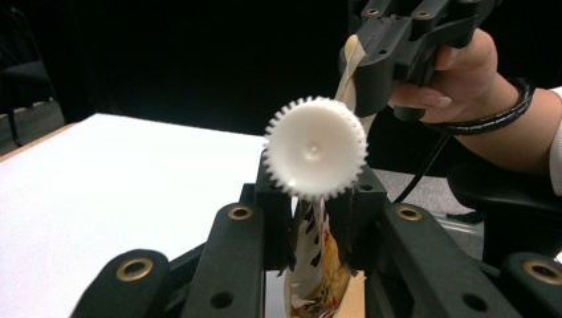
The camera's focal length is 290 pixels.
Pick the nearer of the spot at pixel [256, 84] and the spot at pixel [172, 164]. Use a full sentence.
Of the two, the spot at pixel [256, 84] and the spot at pixel [172, 164], the one nearest the camera is the spot at pixel [172, 164].
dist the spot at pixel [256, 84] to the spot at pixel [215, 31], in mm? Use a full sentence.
Measured point to point, the spot at pixel [256, 84] and the spot at pixel [215, 31] are 247 mm apart.
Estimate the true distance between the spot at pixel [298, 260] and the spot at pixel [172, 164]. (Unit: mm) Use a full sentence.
Going straight from the spot at pixel [298, 260] to the spot at pixel [172, 164] covers 406 mm.
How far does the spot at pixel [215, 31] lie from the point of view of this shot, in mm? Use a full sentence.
From the viewpoint of this photo, the spot at pixel [215, 31] is 1087 mm away.
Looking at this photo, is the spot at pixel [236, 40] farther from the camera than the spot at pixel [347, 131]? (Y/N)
Y
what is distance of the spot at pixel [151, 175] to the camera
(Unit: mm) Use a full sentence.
The depth at the spot at pixel [151, 175] is 425 mm.
